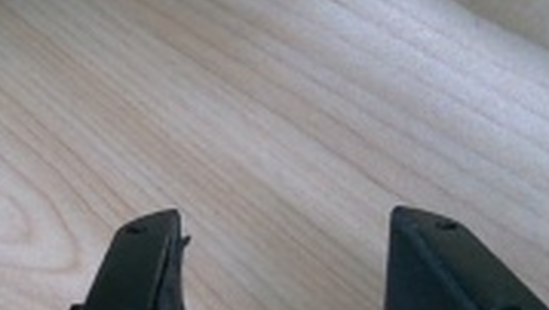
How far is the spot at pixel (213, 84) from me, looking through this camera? That's 0.158 m.
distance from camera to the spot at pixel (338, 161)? It's 0.152 m away.
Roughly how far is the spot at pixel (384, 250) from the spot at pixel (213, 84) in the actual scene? About 0.055 m.
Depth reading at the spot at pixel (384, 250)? Its depth is about 0.147 m.
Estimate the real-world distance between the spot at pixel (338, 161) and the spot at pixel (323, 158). About 0.003 m, straight-line.
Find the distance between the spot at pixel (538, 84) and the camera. Close to 0.152 m.
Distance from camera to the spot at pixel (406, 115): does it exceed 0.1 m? Yes.
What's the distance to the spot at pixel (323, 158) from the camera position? Around 0.152 m.
